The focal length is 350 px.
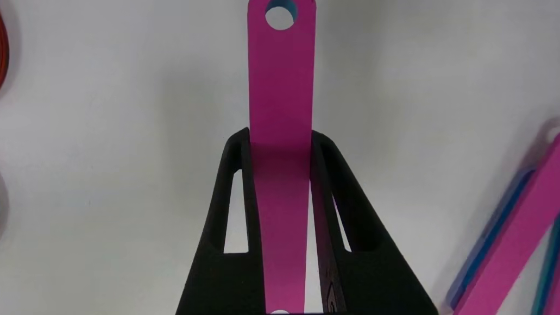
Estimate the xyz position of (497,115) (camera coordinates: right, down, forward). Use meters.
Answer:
(0.104, -0.020, 0.175)

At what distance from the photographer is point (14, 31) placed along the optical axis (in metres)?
0.14

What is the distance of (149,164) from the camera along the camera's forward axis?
16.1cm

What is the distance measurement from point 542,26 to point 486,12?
2.8 cm

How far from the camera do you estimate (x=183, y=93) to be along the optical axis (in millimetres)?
155

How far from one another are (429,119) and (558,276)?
4.35 inches

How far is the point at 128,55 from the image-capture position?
148mm

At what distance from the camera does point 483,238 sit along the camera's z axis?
0.19 m

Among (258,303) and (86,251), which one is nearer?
(258,303)

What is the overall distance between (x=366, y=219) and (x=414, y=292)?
2.3 centimetres

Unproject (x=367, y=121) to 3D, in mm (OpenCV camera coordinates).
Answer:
(41, -17, 168)

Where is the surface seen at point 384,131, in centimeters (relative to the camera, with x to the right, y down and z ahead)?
(4.9, -1.2, 17.1)

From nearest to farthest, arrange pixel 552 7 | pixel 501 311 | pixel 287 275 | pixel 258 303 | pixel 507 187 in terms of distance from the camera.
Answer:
pixel 258 303
pixel 287 275
pixel 552 7
pixel 507 187
pixel 501 311

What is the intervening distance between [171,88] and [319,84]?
6.7 centimetres

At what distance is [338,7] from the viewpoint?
15.4 cm

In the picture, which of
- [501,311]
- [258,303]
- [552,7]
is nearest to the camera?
[258,303]

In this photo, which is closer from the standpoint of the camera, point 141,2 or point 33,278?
point 141,2

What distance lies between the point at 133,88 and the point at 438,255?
0.17 meters

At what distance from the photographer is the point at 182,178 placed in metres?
0.17

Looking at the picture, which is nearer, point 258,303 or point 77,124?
point 258,303

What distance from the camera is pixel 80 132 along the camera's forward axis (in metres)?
0.15

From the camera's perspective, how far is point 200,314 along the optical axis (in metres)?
0.07

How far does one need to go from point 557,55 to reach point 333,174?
0.14m
